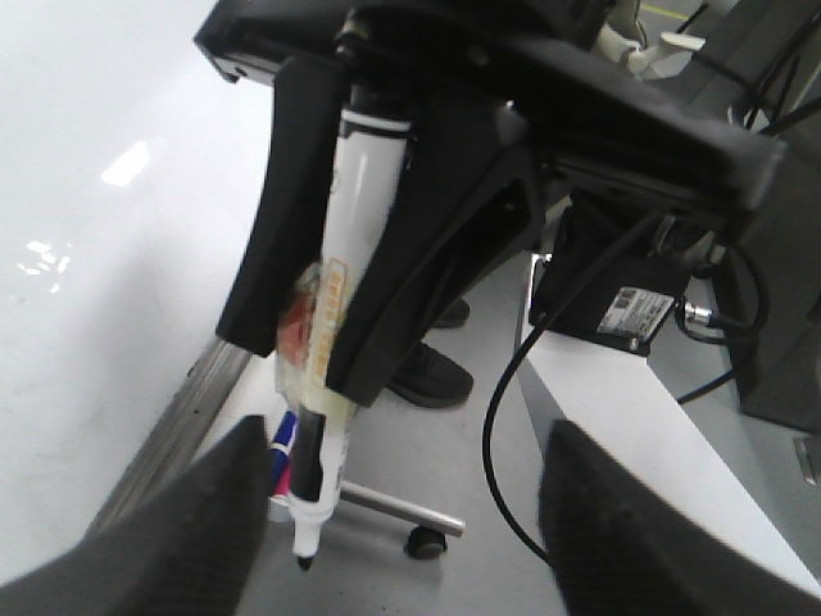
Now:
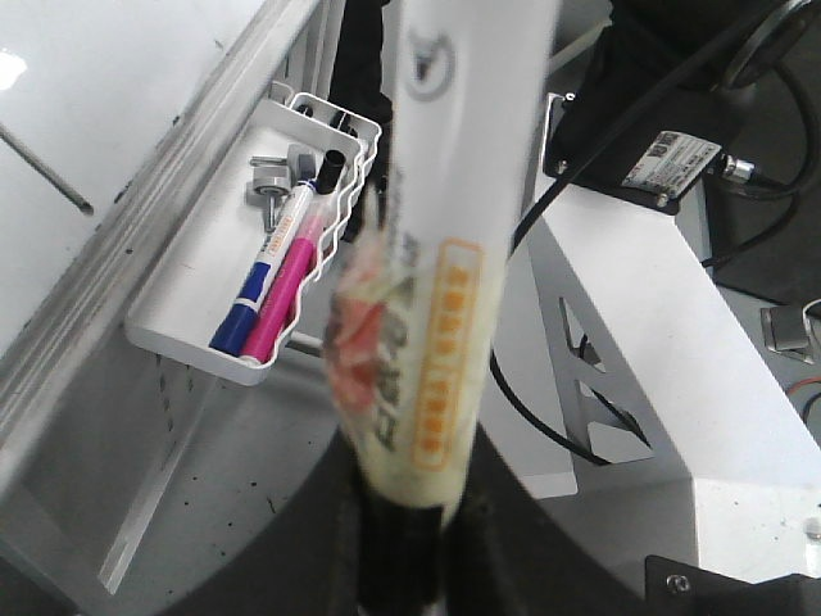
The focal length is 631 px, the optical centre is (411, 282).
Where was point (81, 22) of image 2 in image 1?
[171, 253]
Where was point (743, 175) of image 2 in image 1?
[703, 319]
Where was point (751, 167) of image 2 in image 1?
[709, 313]
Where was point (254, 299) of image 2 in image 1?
[285, 443]
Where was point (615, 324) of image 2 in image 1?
hidden
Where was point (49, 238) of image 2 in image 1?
[144, 405]
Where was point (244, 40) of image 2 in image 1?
hidden
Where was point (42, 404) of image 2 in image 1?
hidden
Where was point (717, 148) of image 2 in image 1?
[671, 300]
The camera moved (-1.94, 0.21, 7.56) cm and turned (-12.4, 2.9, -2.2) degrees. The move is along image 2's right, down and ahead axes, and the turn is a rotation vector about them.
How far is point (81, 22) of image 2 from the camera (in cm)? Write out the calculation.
Same point in image 1: (171, 253)
Lens distortion: small
With the camera's turn undone = (171, 253) rotated by (12.4, -2.9, 2.2) degrees = (128, 100)
Disparity in y = 100 - 22 = 78 px
Pixels from centre = 100 - 282 = -182 px
Depth = (focal length * move down - pixels from centre * move ahead) / disparity = (631 * 0.21 - (-182) * 7.56) / 78 = (132.51 - (-1375.92)) / 78 = 1508.43 / 78 = 19.3 cm
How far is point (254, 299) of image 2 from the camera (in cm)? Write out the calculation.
Same point in image 1: (285, 443)
Lens distortion: small
With the camera's turn undone = (285, 443) rotated by (12.4, -2.9, 2.2) degrees = (252, 299)
Disparity in x = 252 - 254 = -2 px, too small to triangulate
Estimated depth ≈ 36.7 cm
